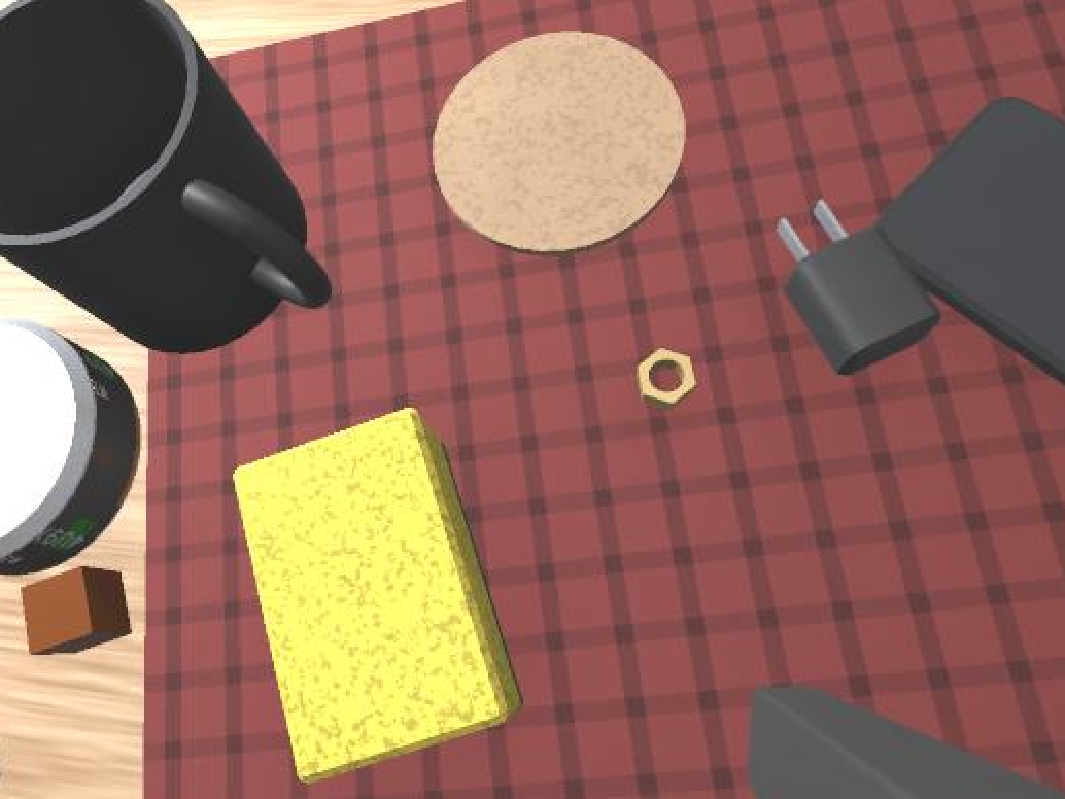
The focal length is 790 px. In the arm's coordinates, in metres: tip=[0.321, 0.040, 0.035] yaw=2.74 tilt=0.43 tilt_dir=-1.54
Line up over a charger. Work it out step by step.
Charger: at (857, 295)
Going straight down, the gripper lands at: (489, 689)
Gap right in the picture ≈ 0.106 m
Gap up in the picture ≈ 0.108 m
Picture right, in the arm's axes = (cos(yaw), sin(yaw)) = (cos(2.74), sin(2.74)) = (-0.920, 0.391)
Picture up, in the arm's axes = (-sin(yaw), cos(yaw)) = (-0.391, -0.920)
Move = gap right × picture right + gap up × picture up = 0.106 × (-0.920, 0.391) + 0.108 × (-0.391, -0.920) = (-0.140, -0.058) m
Goal = tip + move = (0.321, 0.040) + (-0.140, -0.058) = (0.181, -0.018) m
Distance to move = √((-0.140)² + (-0.058)²) = 0.152 m
Lined up to begin with (within 0.02 m)? 0.152 ≥ 0.02, so no
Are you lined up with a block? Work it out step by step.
Block: at (75, 610)
Going straight down, the gripper lands at: (489, 689)
Gap right in the picture ≈ -0.134 m
Gap up in the picture ≈ 0.021 m
Picture right, in the arm's axes = (cos(yaw), sin(yaw)) = (cos(2.74), sin(2.74)) = (-0.920, 0.391)
Picture up, in the arm's axes = (-sin(yaw), cos(yaw)) = (-0.391, -0.920)
Move = gap right × picture right + gap up × picture up = -0.134 × (-0.920, 0.391) + 0.021 × (-0.391, -0.920) = (0.115, -0.072) m
Goal = tip + move = (0.321, 0.040) + (0.115, -0.072) = (0.436, -0.032) m
Distance to move = √(0.115² + (-0.072)²) = 0.136 m
Lined up (within 0.02 m)? 0.136 ≥ 0.02, so no
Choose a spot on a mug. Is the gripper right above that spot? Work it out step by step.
Mug: at (85, 139)
Going straight down, the gripper lands at: (489, 689)
Gap right in the picture ≈ -0.145 m
Gap up in the picture ≈ 0.185 m
Picture right, in the arm's axes = (cos(yaw), sin(yaw)) = (cos(2.74), sin(2.74)) = (-0.920, 0.391)
Picture up, in the arm's axes = (-sin(yaw), cos(yaw)) = (-0.391, -0.920)
Move = gap right × picture right + gap up × picture up = -0.145 × (-0.920, 0.391) + 0.185 × (-0.391, -0.920) = (0.061, -0.227) m
Goal = tip + move = (0.321, 0.040) + (0.061, -0.227) = (0.382, -0.187) m
Distance to move = √(0.061² + (-0.227)²) = 0.235 m
Lined up (within 0.02 m)? 0.235 ≥ 0.02, so no
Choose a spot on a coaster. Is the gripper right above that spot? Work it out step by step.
Coaster: at (559, 143)
Going straight down, the gripper lands at: (489, 689)
Gap right in the picture ≈ 0.021 m
Gap up in the picture ≈ 0.183 m
Picture right, in the arm's axes = (cos(yaw), sin(yaw)) = (cos(2.74), sin(2.74)) = (-0.920, 0.391)
Picture up, in the arm's axes = (-sin(yaw), cos(yaw)) = (-0.391, -0.920)
Move = gap right × picture right + gap up × picture up = 0.021 × (-0.920, 0.391) + 0.183 × (-0.391, -0.920) = (-0.091, -0.160) m
Goal = tip + move = (0.321, 0.040) + (-0.091, -0.160) = (0.230, -0.120) m
Distance to move = √((-0.091)² + (-0.160)²) = 0.184 m
Lined up (within 0.02 m)? 0.184 ≥ 0.02, so no
